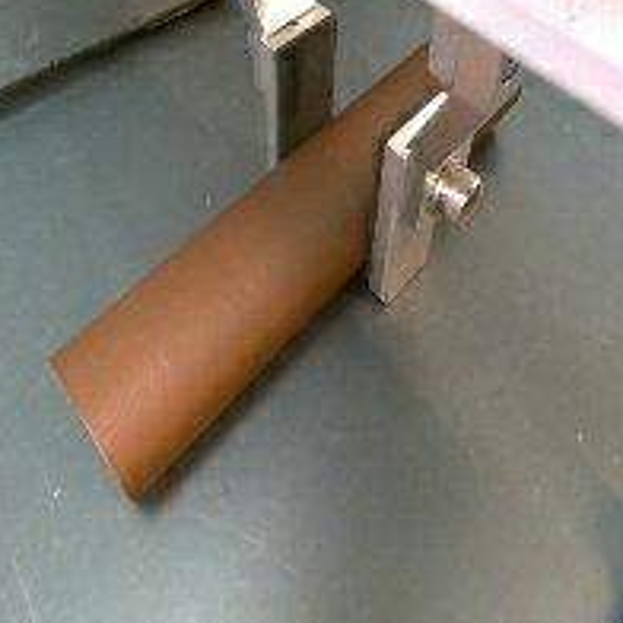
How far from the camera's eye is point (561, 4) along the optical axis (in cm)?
6.5

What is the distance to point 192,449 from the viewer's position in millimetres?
120

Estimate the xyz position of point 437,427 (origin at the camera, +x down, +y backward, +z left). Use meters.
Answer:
(0.022, -0.123, -0.031)

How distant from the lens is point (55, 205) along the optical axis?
6.17 inches

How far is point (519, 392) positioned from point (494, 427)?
0.011 m

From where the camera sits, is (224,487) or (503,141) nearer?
(224,487)

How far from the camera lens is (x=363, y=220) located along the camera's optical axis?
0.140 m

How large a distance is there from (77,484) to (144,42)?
139mm

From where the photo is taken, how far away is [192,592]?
4.12 inches

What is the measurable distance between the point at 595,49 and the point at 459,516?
0.078 meters

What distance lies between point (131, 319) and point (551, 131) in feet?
0.486

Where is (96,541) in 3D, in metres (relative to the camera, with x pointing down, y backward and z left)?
(0.038, -0.109, 0.048)

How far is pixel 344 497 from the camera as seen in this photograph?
0.114 metres

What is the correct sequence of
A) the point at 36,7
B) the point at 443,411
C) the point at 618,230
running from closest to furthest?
the point at 443,411, the point at 618,230, the point at 36,7

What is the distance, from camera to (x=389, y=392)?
127 millimetres

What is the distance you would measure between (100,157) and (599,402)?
0.160 metres

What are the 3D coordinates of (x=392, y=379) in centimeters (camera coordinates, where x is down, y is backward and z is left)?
(1.3, -12.9, -2.1)

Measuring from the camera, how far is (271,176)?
14.1 cm

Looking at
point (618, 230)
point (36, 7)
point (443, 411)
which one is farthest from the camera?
point (36, 7)

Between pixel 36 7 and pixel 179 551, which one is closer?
pixel 179 551

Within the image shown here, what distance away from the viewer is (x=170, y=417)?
11.4 centimetres

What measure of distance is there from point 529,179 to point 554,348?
5.0cm

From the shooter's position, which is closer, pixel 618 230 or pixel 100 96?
pixel 618 230
